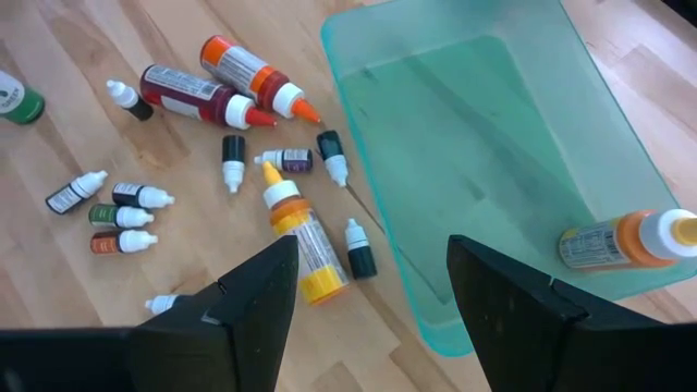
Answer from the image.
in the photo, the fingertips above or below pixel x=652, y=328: Above.
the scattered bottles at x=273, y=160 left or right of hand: Left.
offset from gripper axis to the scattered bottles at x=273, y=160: Left: 7.2cm and down: 2.1cm.
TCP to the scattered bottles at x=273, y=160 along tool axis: 19.0cm.
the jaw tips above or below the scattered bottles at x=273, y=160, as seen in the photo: Below.
